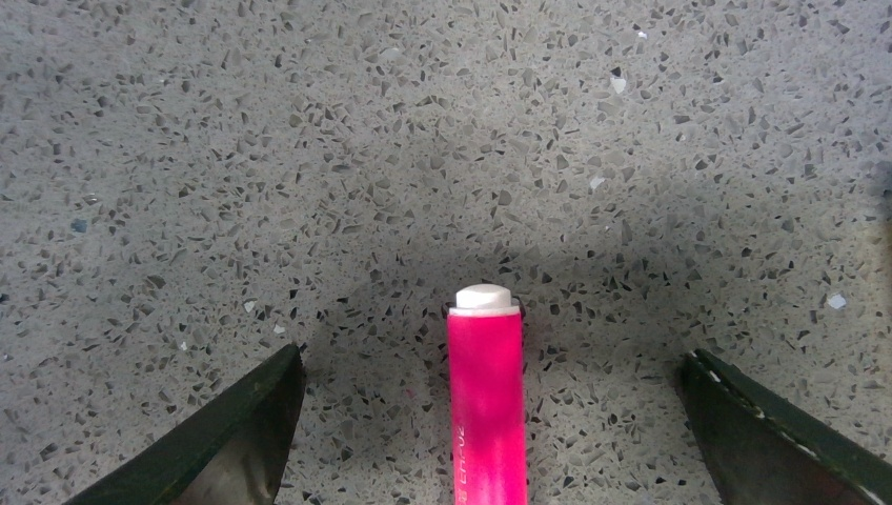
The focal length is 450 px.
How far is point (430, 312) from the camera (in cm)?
10.1
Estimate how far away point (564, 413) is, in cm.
9.8
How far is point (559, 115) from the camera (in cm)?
10.3
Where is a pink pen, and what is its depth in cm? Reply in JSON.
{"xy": [484, 315], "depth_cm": 8.9}
